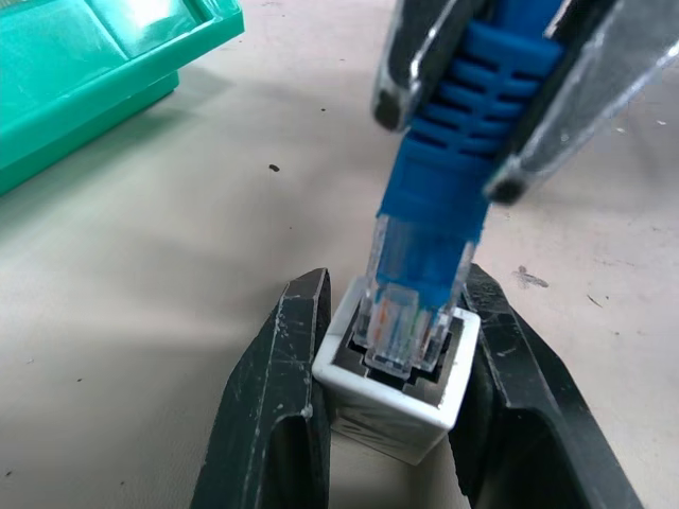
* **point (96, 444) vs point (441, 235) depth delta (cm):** 2
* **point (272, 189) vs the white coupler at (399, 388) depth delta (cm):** 7
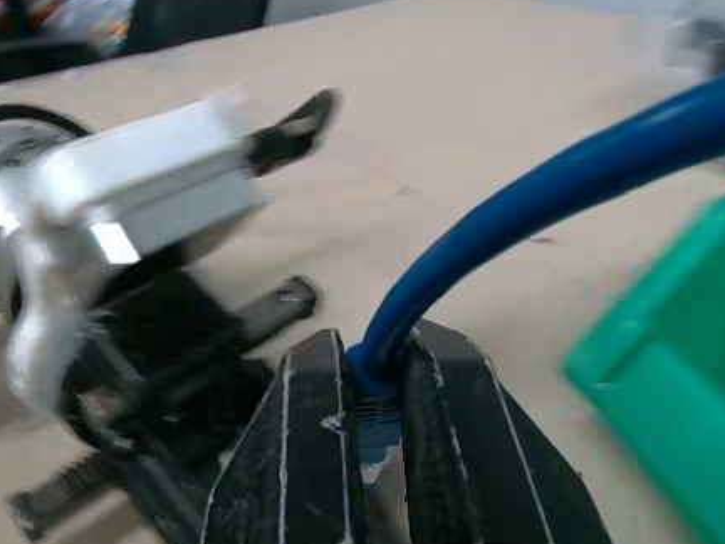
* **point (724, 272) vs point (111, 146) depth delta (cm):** 4
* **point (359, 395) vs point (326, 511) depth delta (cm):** 3
